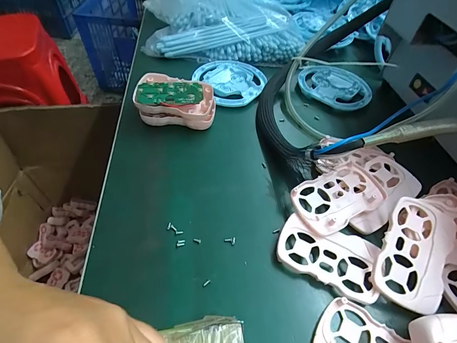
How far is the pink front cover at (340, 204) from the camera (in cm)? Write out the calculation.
Edge pixels: (302, 219), (372, 176)
Actual size ≈ 8.1 cm
Apparent size = √((372 − 302)² + (219 − 176)²) = 82 px
Focal length ≈ 280 px
Depth = focal length × actual size ÷ apparent size = 280 × 8.1 ÷ 82 = 27.7 cm
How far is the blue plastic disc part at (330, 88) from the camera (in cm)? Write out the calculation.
Edge pixels: (299, 72), (369, 102)
Actual size ≈ 11.1 cm
Apparent size = √((369 − 299)² + (102 − 72)²) = 76 px
Depth = focal length × actual size ÷ apparent size = 280 × 11.1 ÷ 76 = 40.9 cm
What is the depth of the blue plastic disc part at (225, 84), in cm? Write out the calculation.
Edge pixels: (191, 79), (267, 79)
Actual size ≈ 10.9 cm
Apparent size = 267 − 191 = 76 px
Depth = focal length × actual size ÷ apparent size = 280 × 10.9 ÷ 76 = 40.2 cm
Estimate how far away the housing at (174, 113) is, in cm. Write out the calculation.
Edge pixels: (132, 95), (216, 107)
Actual size ≈ 10.4 cm
Apparent size = √((216 − 132)² + (107 − 95)²) = 85 px
Depth = focal length × actual size ÷ apparent size = 280 × 10.4 ÷ 85 = 34.3 cm
